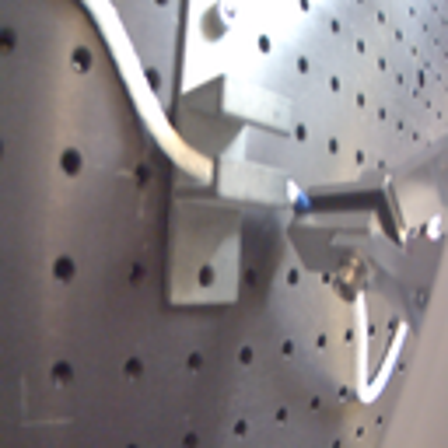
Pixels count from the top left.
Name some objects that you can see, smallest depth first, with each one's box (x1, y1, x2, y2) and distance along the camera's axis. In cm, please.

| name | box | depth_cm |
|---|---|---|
| white cable | [80, 0, 214, 186] | 10.3 |
| gray metal bracket | [168, 77, 290, 304] | 12.9 |
| white cable | [354, 290, 410, 402] | 19.7 |

